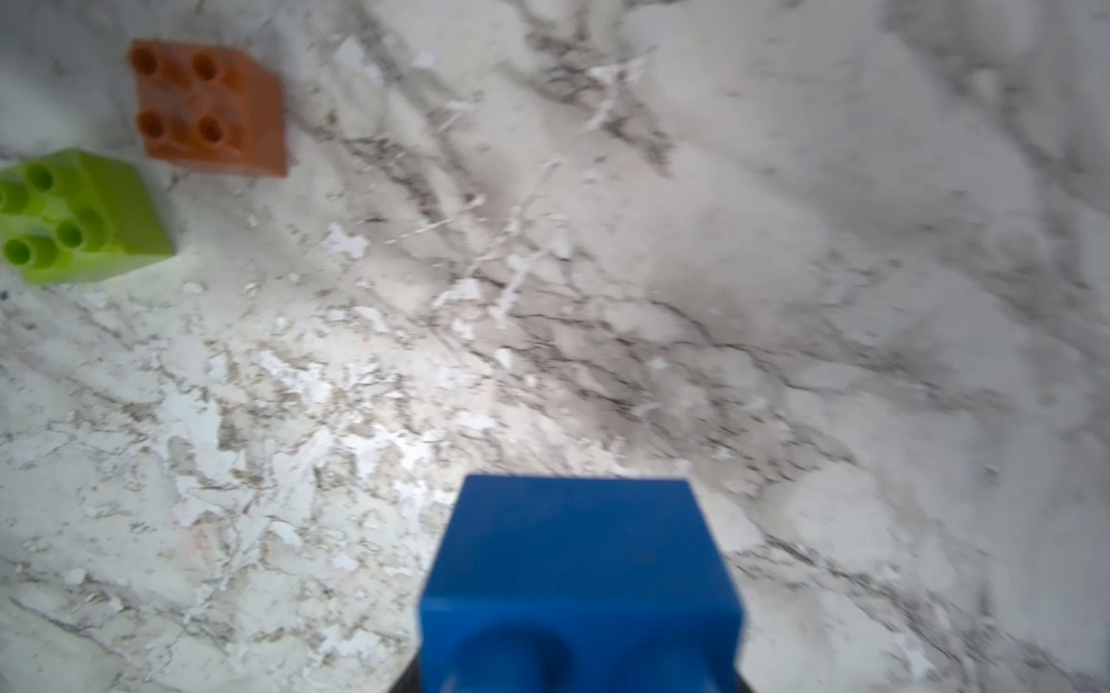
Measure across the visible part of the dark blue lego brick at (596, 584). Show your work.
Physical span: about 4.6 cm
Edges: (426, 584), (731, 584)
Apparent span = 731 - 426 = 305 px
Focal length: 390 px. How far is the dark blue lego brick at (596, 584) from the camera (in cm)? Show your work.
Depth = focal length * physical span / apparent span = 390 * 4.6 / 305 = 5.9 cm
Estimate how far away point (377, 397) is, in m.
0.157
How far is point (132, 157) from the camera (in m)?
0.136
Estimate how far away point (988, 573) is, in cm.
20.0
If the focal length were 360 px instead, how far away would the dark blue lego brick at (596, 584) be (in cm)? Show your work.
Depth = focal length * physical span / apparent span = 360 * 4.6 / 305 = 5.4 cm
